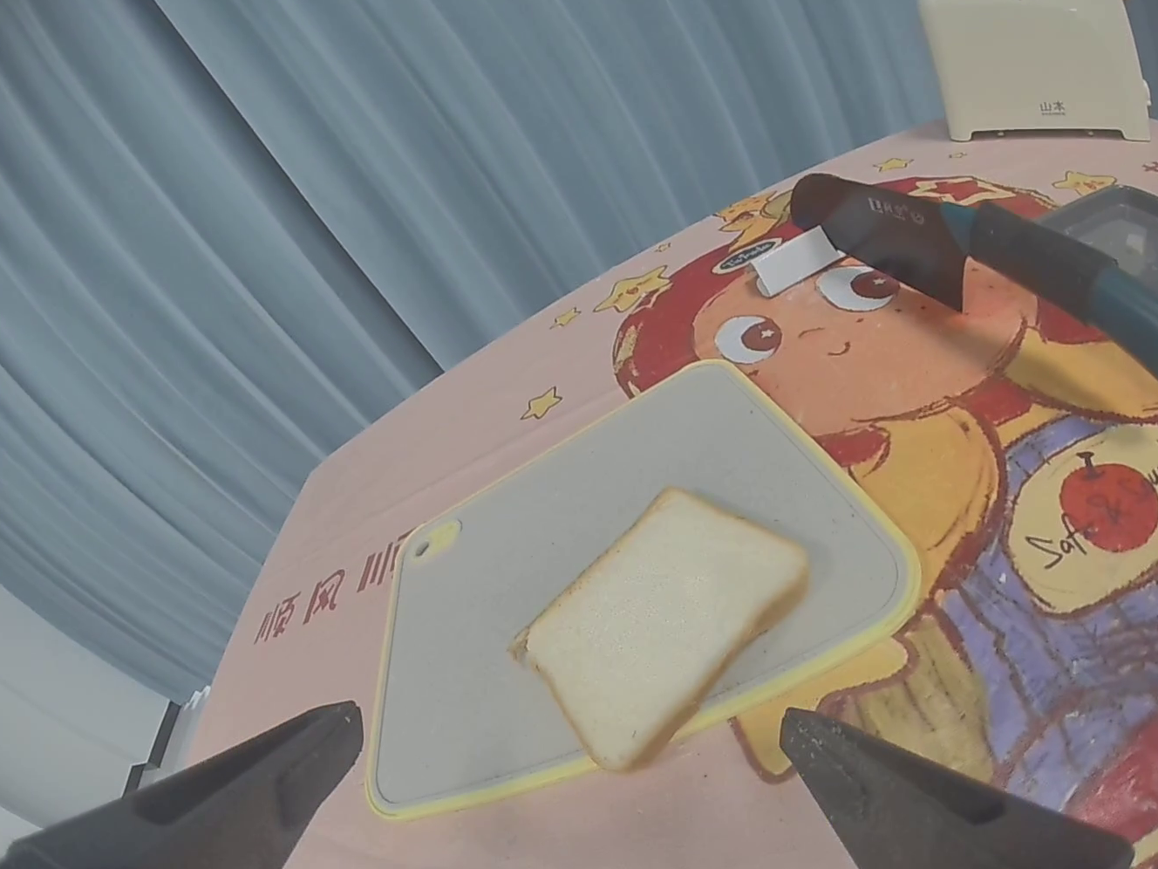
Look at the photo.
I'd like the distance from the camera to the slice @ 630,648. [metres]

0.165 m.

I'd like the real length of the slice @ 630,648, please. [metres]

0.103 m.

